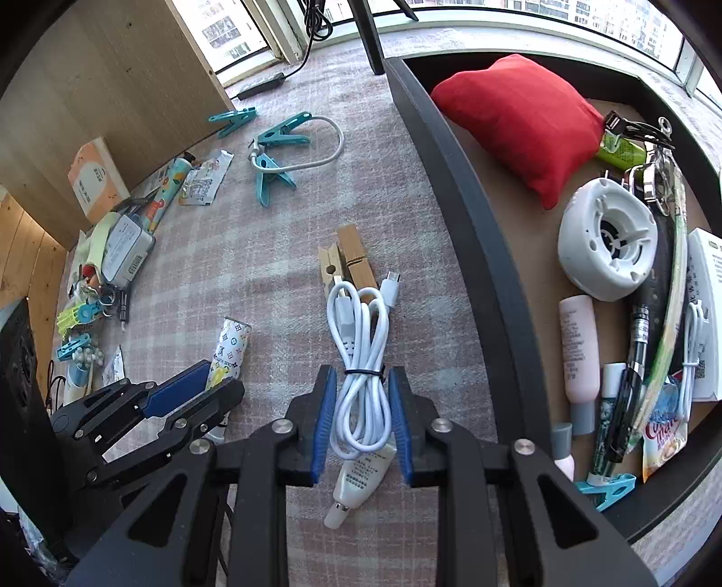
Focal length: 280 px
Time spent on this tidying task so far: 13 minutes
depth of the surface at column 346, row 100 Approx. 210 mm.
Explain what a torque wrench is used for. A torque wrench is used to tighten nuts and bolts to a set amount of turning force.
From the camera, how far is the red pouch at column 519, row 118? Approx. 115 mm.
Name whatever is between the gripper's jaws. A bundled white cable.
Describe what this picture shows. A black gripper with blue pads reaches over a cloth-covered surface scattered with small items such as clips and tubes, beside a dark-rimmed tray holding a red pouch and other objects.
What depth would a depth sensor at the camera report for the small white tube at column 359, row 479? Approx. 127 mm.
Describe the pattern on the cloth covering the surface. The cloth has a pale greyish plaid pattern.
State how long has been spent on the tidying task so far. 13 minutes.
